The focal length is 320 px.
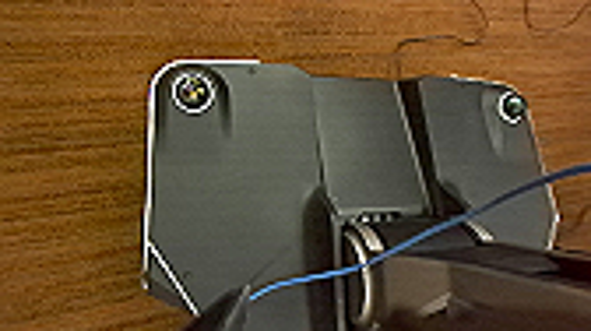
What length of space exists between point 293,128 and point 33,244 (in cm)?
53.4

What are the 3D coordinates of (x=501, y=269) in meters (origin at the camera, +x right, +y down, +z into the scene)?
(0.147, 0.074, 0.228)

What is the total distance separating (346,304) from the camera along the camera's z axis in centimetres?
36.1

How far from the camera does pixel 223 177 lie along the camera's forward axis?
1.356 feet

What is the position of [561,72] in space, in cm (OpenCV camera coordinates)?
(79.0, -27.8, 94.6)

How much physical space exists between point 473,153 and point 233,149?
393mm

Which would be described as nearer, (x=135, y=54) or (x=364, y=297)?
(x=364, y=297)

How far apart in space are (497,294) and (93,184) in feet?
2.339

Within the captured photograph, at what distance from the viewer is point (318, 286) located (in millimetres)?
392

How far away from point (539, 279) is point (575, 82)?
106.5cm

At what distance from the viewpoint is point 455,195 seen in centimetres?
49.6

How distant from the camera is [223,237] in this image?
395mm

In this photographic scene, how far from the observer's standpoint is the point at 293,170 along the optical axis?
43.5cm

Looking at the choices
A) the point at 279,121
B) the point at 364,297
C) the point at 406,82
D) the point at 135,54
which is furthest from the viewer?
the point at 135,54

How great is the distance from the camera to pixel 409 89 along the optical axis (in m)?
0.545

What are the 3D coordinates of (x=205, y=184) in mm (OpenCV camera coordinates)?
(-114, 24, 407)

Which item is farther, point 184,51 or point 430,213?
point 184,51

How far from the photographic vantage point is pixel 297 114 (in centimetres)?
45.6

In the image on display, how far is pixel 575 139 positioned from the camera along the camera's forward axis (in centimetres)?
94.5

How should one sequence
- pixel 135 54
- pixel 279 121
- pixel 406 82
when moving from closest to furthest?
pixel 279 121 < pixel 406 82 < pixel 135 54

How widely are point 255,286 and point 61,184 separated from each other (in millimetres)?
498

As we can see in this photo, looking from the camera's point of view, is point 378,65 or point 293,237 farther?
point 378,65

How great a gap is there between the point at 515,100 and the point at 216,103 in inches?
20.17
